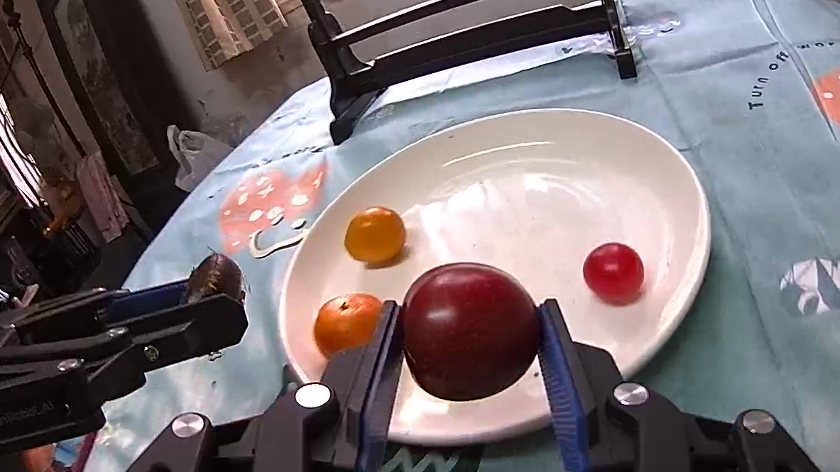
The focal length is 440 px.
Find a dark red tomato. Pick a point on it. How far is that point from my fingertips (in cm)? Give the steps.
Where the fingertips would meet: at (477, 322), depth ~ 12.9 cm
Dark red tomato: at (611, 272), depth ~ 19.7 cm
Forward = object depth - fingertip depth = 19.7 - 12.9 = 6.8 cm
Right of the fingertips ~ 6.4 cm
Down from the fingertips ~ -0.4 cm
Distance = sqrt(forward**2 + right**2 + down**2) = sqrt(6.8**2 + 6.4**2 + (-0.4)**2) = 9.3 cm
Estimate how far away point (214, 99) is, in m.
1.42
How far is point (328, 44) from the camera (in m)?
0.51
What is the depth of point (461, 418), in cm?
18.2
